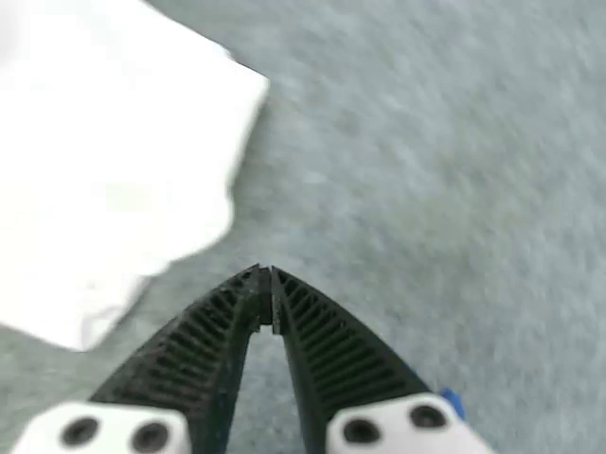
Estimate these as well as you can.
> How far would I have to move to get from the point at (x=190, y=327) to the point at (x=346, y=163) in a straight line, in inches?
4.8
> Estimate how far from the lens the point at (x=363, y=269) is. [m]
0.210
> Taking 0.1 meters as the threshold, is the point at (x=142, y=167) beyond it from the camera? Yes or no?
Yes
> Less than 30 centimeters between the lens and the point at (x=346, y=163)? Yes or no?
Yes
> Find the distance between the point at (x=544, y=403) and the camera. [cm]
24.7
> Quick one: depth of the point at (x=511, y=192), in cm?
22.4
